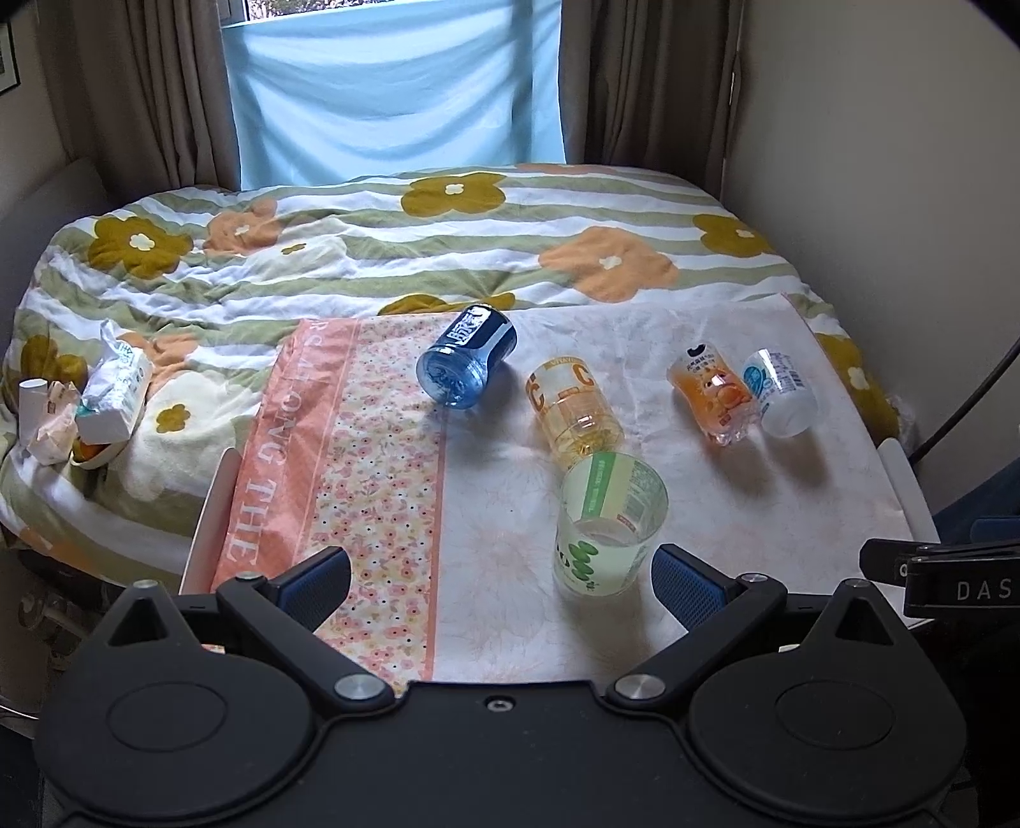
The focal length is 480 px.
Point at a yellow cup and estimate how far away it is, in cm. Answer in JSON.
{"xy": [574, 414], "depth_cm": 36.2}
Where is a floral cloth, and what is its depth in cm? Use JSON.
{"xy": [484, 509], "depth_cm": 37.4}
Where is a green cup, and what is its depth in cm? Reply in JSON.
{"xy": [608, 525], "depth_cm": 25.2}
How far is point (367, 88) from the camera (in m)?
1.184
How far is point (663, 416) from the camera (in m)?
0.430
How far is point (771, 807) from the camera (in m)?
0.035
